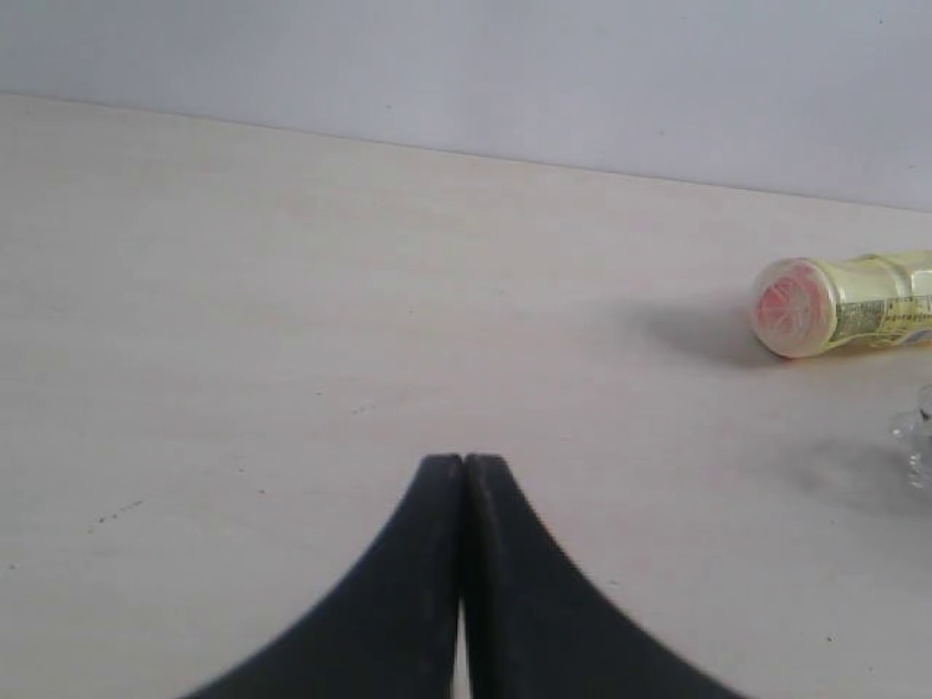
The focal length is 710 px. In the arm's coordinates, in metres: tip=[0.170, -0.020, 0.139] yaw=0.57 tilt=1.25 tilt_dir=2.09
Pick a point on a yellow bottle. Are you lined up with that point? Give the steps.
Yellow bottle: at (845, 305)
Spot straight below the gripper: below the image
Gap right in the image ≈ 0.248 m
Gap up in the image ≈ 0.267 m
Image right, in the arm's axes = (cos(yaw), sin(yaw)) = (cos(0.57), sin(0.57)) = (0.842, 0.540)
Image up, in the arm's axes = (-sin(yaw), cos(yaw)) = (-0.540, 0.842)
Move = gap right * image right + gap up * image up = 0.248 * (0.842, 0.540) + 0.267 * (-0.540, 0.842) = (0.065, 0.359) m
Goal = tip + move = (0.170, -0.020) + (0.065, 0.359) = (0.235, 0.339) m
Distance to move = sqrt(0.065^2 + 0.359^2) = 0.365 m
Lined up (within 0.02 m)? 0.365 >= 0.02, so no
